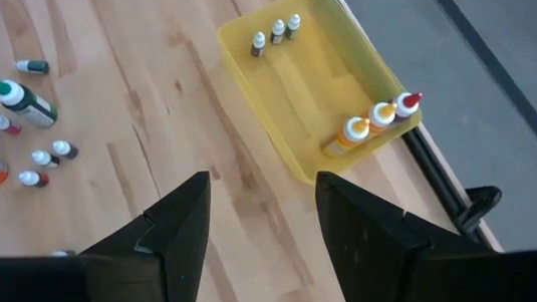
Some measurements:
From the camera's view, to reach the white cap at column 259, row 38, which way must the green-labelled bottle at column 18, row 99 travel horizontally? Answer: right
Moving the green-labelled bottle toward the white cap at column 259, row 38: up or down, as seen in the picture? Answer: up
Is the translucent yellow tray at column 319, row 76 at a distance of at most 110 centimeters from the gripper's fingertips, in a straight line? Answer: Yes
